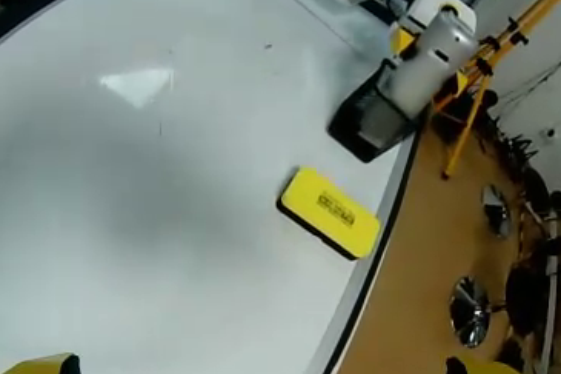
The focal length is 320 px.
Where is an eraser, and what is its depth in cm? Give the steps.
Location: (331, 210)
Edges: (288, 183), (374, 245)
Size in pixels = sqrt((374 - 288)^2 + (245 - 183)^2) = 106 px
Real size: about 11.3 cm
Distance from the camera = focal length * real size / size in pixels = 320 * 11.3 / 106 = 34.1 cm
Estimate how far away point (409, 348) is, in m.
1.229
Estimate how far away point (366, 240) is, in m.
0.330
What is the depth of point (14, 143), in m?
0.267
